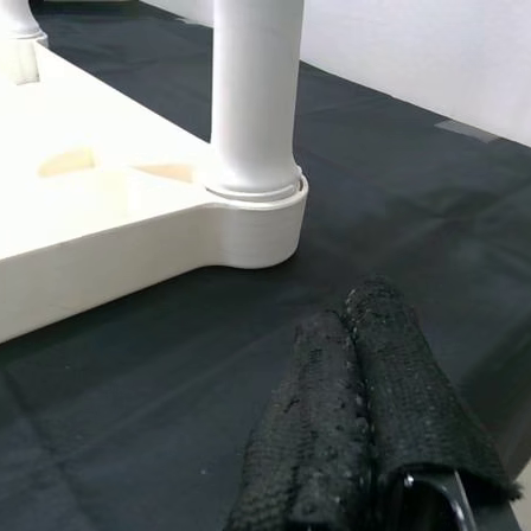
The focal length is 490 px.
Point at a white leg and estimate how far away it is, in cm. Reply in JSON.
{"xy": [257, 32], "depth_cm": 20.2}
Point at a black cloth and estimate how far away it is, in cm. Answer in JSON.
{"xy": [89, 437], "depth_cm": 16.5}
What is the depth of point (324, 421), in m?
0.06
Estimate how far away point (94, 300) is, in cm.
22.0
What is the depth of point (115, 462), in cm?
15.9
